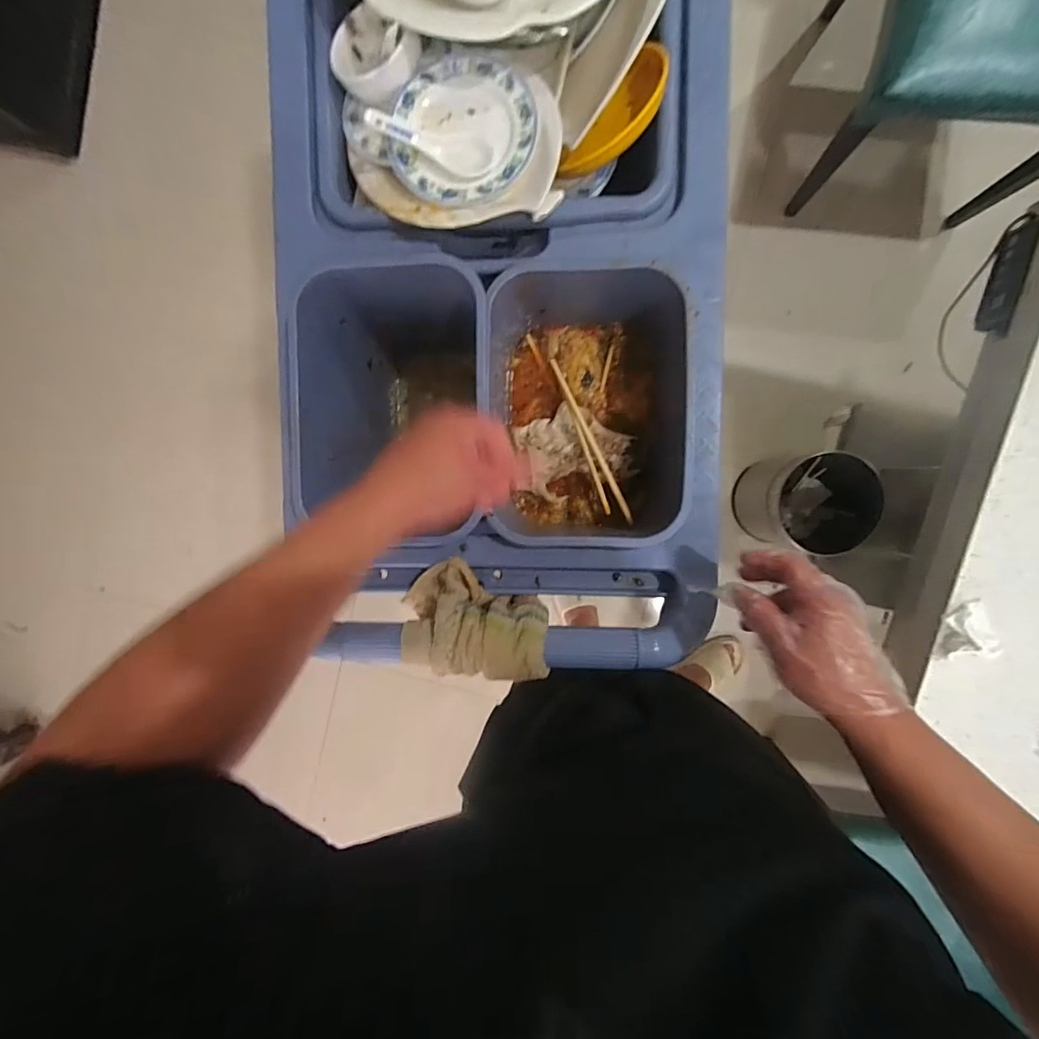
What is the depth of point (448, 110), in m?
0.493
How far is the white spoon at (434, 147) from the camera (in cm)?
49.8
